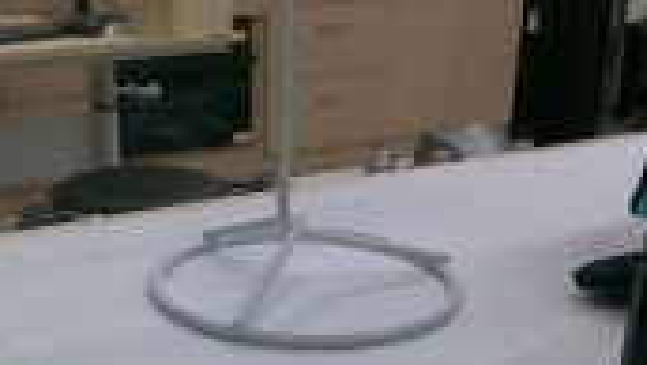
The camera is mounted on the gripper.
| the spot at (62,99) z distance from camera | 2.368 metres. |
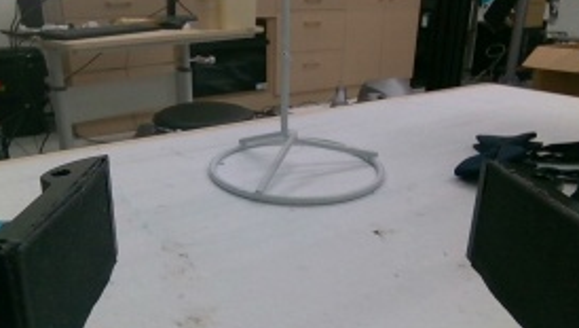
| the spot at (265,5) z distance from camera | 2.819 metres. |
